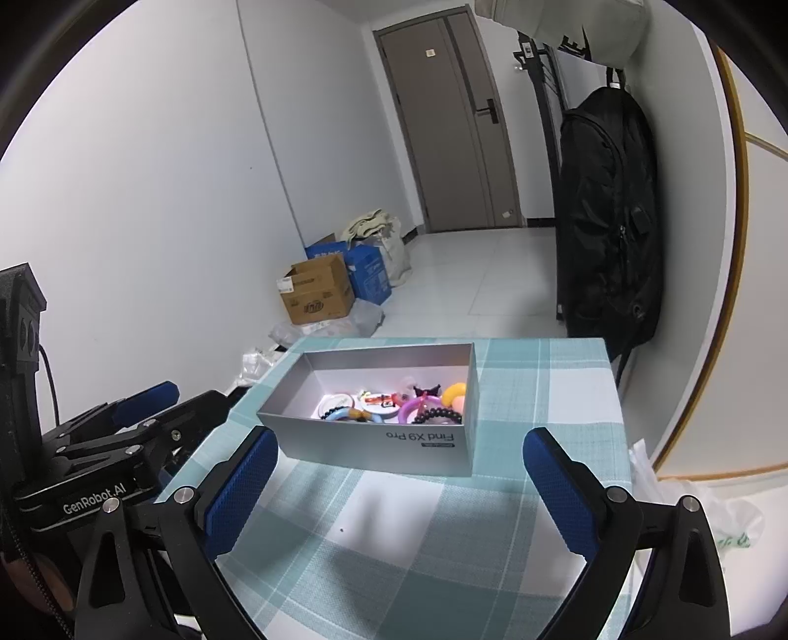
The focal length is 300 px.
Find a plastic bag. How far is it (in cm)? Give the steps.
Position in the image: (365, 316)
Opposite edges: (272, 330), (382, 315)
Size in the image = sqrt((382 - 272)^2 + (330 - 315)^2) = 111 px
Real size ≈ 48.5 cm
Distance from the camera = focal length * real size / size in the image = 300 * 48.5 / 111 = 131.1 cm
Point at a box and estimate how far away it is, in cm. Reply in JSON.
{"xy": [422, 450], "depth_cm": 20.6}
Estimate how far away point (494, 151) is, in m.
1.92
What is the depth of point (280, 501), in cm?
22.7
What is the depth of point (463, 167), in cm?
209.5
